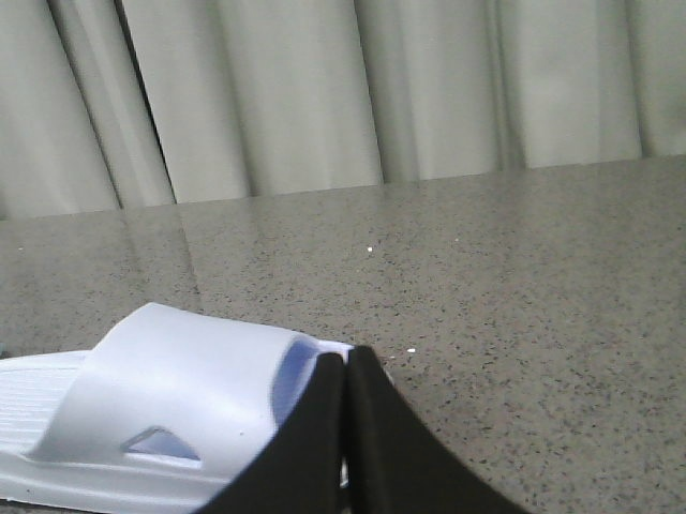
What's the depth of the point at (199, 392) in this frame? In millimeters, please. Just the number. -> 209
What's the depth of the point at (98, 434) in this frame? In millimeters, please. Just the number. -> 206
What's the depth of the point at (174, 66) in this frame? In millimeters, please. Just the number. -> 598
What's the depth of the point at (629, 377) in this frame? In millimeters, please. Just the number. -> 251
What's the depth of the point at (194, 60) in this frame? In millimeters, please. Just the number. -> 596
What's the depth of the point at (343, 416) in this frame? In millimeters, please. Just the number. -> 87
